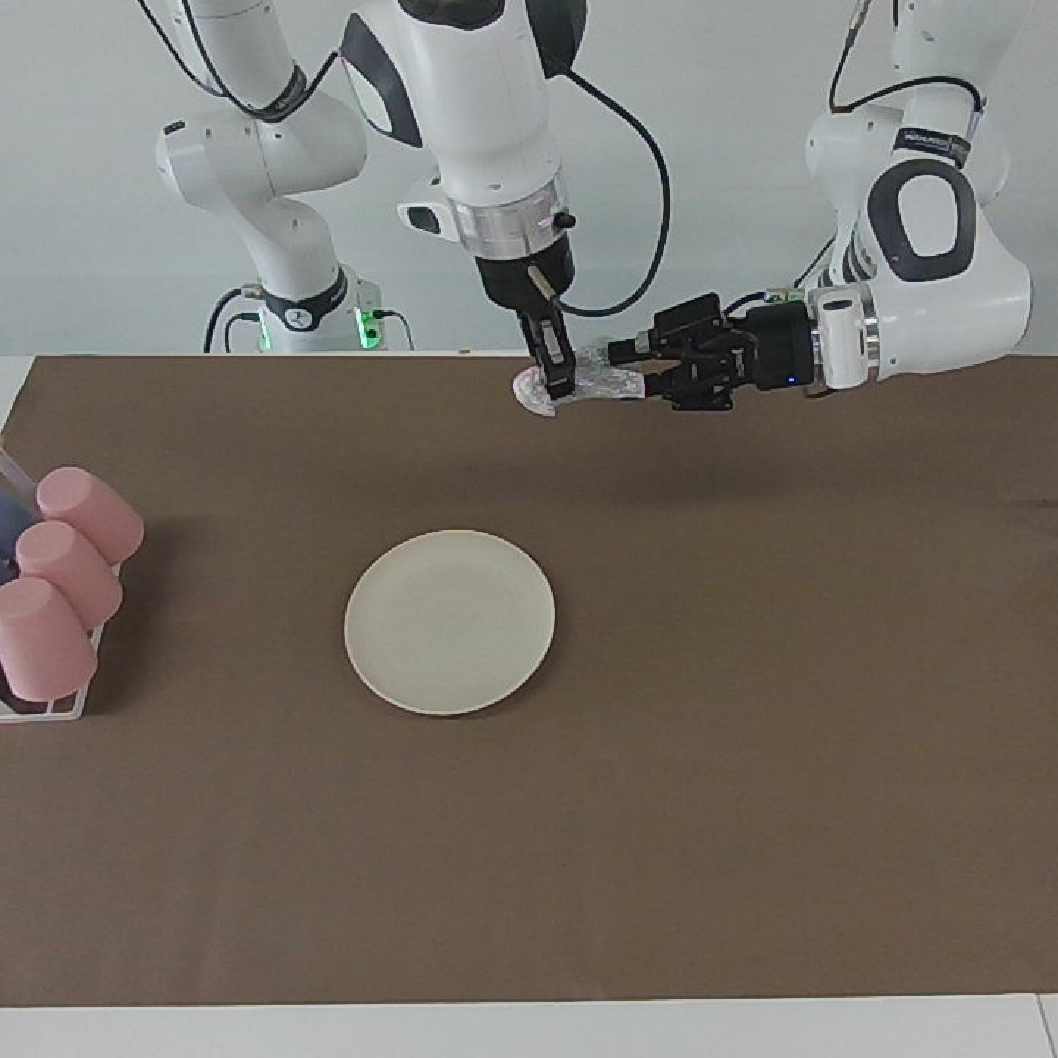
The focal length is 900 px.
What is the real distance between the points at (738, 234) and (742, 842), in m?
1.345
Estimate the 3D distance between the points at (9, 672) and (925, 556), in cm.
96.7
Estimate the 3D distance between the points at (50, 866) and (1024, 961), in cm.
89.3
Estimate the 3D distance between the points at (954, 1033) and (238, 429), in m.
1.020
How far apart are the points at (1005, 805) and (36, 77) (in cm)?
181.9
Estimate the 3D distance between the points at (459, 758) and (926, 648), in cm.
51.7
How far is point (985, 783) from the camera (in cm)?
89.8
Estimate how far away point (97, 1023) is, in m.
0.765
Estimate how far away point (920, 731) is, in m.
0.934
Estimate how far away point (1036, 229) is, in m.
1.866
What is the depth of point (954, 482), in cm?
112.0
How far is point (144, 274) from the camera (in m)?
1.856
